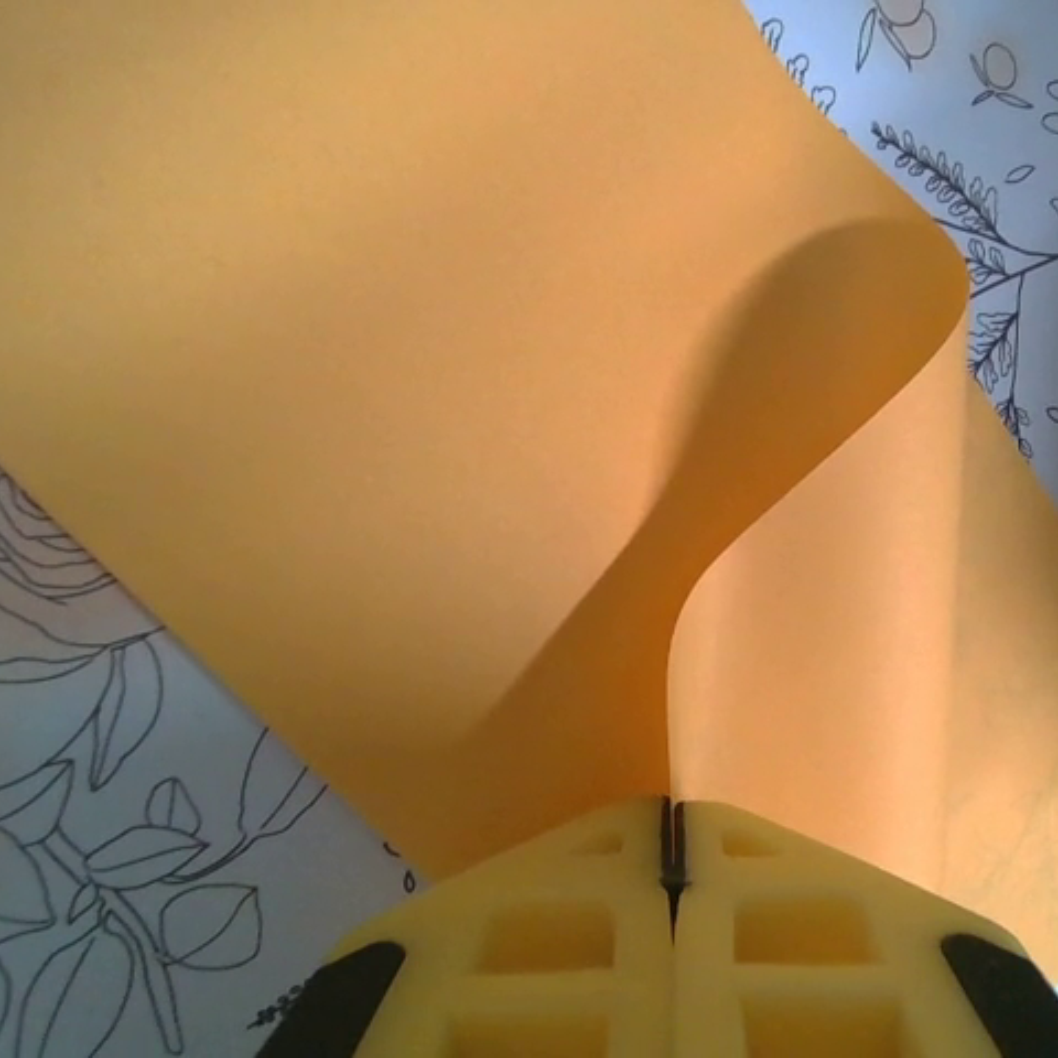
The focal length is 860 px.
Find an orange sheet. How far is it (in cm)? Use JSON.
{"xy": [411, 331], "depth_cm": 9.0}
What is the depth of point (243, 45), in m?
0.083
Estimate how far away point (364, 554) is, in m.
0.088
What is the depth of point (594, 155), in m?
0.099
